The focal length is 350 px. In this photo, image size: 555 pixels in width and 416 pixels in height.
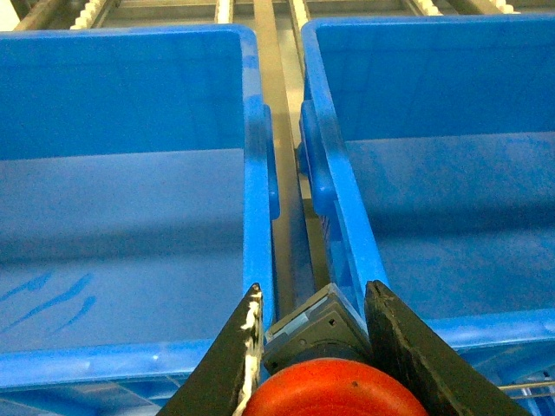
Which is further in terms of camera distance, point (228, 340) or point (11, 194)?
point (11, 194)

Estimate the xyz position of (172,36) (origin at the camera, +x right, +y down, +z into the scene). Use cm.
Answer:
(-11.1, -17.7, 33.9)

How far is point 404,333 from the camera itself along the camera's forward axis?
0.075 m

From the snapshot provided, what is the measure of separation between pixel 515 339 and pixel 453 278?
0.215 m

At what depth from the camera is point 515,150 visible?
471mm

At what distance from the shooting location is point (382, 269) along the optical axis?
181 millimetres

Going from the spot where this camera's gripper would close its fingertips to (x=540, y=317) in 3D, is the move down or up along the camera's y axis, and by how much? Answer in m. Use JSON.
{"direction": "down", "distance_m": 0.024}

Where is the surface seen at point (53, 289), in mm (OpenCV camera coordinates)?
(-235, 71, 354)

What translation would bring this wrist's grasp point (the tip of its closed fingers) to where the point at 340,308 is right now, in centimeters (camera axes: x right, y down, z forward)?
(0.6, 0.2, -0.3)

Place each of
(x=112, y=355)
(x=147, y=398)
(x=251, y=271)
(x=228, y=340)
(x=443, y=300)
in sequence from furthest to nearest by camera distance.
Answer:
1. (x=443, y=300)
2. (x=147, y=398)
3. (x=251, y=271)
4. (x=112, y=355)
5. (x=228, y=340)

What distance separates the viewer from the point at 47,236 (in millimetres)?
390

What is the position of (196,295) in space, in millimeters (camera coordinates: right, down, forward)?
(-90, 78, 351)

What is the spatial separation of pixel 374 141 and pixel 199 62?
24.3cm

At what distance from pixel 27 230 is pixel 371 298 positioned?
0.437 metres

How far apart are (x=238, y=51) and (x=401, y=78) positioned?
18.5cm

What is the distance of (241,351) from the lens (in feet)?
0.229

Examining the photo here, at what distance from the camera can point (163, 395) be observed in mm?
212

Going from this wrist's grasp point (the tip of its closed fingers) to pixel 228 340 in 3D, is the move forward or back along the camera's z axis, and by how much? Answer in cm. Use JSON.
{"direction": "back", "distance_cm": 2.7}

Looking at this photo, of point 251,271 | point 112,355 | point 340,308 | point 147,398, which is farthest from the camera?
point 147,398

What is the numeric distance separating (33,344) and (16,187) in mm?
212

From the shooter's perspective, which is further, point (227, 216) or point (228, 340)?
point (227, 216)

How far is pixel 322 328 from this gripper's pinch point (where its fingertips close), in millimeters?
9

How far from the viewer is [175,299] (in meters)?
0.348

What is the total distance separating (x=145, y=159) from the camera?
45.0 cm

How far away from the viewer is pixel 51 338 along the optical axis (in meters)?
0.324

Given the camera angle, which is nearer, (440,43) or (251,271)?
(251,271)

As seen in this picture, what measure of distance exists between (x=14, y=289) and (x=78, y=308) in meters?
0.074
